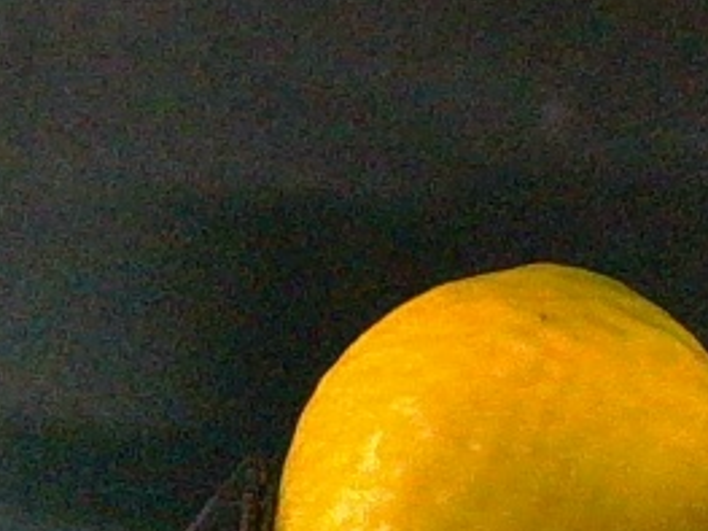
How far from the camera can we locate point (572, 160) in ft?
0.546

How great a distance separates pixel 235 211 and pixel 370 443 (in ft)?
0.288

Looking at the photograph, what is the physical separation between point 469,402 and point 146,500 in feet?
0.288

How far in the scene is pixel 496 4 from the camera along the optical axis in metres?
0.172

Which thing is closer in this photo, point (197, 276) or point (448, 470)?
point (448, 470)

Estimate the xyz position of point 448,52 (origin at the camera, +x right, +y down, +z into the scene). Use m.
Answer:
(0.015, -0.034, 0.171)

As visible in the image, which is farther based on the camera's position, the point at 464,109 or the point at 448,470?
the point at 464,109

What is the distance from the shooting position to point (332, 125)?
0.561 feet

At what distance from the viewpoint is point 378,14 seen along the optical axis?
17.4 centimetres

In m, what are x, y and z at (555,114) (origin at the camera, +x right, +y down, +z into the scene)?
(0.032, -0.024, 0.168)

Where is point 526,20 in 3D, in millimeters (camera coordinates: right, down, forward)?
(28, -39, 171)

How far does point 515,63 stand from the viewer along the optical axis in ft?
0.557

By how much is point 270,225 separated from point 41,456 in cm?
4.9

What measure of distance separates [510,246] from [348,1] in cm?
4.8

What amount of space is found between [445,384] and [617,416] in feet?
0.046

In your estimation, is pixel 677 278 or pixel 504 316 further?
pixel 677 278

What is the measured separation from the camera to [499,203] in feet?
0.543

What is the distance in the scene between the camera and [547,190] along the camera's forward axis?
6.52 inches

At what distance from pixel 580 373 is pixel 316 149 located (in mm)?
90

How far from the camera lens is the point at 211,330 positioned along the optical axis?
6.51 inches

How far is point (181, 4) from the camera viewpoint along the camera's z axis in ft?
0.581
